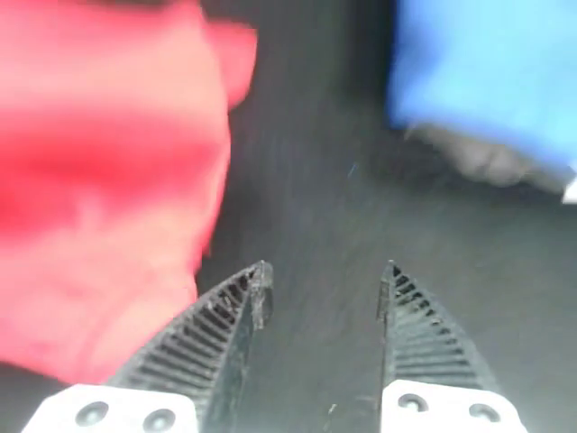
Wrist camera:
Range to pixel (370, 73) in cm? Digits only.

22.1

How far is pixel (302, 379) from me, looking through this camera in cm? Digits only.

19.6

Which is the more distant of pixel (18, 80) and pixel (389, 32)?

pixel (389, 32)

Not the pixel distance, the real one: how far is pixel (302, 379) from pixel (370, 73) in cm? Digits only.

16.2

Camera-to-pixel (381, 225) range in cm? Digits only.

21.1

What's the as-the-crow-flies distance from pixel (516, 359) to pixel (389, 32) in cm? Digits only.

18.6

